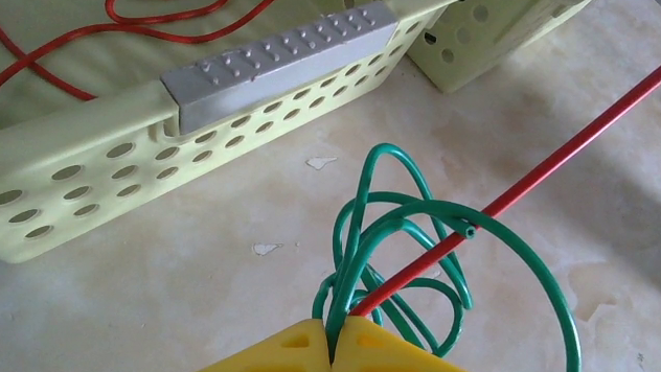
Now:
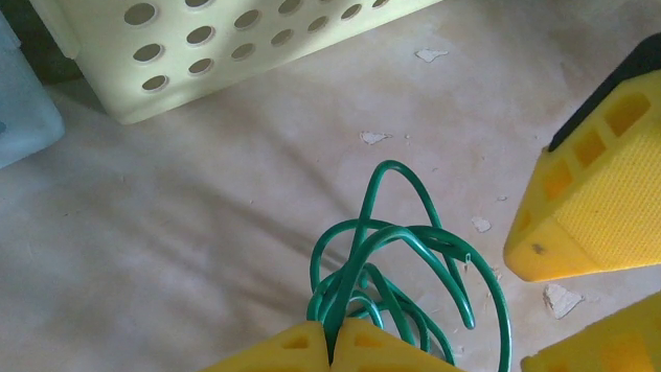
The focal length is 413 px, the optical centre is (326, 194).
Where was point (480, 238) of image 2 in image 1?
hidden
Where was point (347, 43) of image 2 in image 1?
[241, 158]
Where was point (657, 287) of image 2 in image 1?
[532, 361]
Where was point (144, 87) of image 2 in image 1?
[28, 236]
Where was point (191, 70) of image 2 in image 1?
[76, 214]
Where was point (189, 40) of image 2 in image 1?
[66, 197]
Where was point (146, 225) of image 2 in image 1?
[35, 362]
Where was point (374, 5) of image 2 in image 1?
[258, 131]
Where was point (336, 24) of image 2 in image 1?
[222, 152]
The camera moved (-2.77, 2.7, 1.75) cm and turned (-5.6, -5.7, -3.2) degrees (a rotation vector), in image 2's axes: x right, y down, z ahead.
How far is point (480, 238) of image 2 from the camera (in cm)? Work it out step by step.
In image 1: hidden, so can't triangulate
Estimated depth ~ 15.9 cm
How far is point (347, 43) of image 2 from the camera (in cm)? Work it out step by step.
In image 1: (241, 158)
Lens distortion: small
Without the rotation = (241, 158) rotated by (5.6, 5.7, 3.2) degrees = (285, 114)
Parallax in y = 114 - 43 = 71 px
Pixels from centre = 114 - 194 = -80 px
Depth = (focal length * move down - pixels from centre * move ahead) / parallax = (413 * 2.7 - (-80) * 1.75) / 71 = (1115.1 - (-140)) / 71 = 1255.1 / 71 = 17.7 cm
